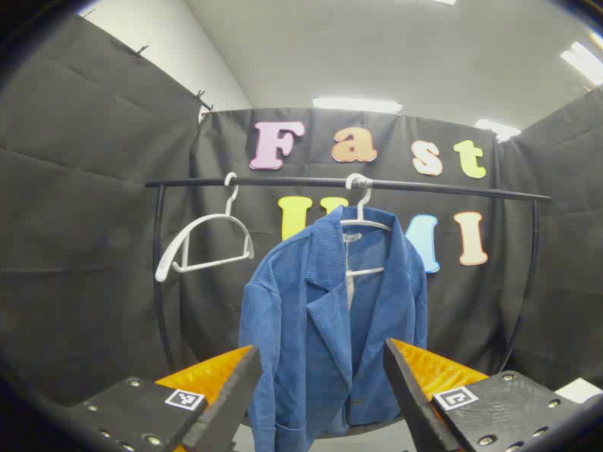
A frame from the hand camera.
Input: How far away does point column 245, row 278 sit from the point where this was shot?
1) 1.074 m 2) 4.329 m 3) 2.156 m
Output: 1
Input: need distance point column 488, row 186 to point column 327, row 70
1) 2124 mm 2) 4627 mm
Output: 1
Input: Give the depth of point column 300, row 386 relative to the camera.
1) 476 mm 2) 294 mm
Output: 2
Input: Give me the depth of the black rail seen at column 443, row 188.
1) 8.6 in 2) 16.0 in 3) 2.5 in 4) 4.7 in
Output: 2
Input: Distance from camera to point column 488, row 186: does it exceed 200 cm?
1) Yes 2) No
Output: 2
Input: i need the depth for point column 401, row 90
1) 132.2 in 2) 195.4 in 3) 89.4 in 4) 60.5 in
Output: 3
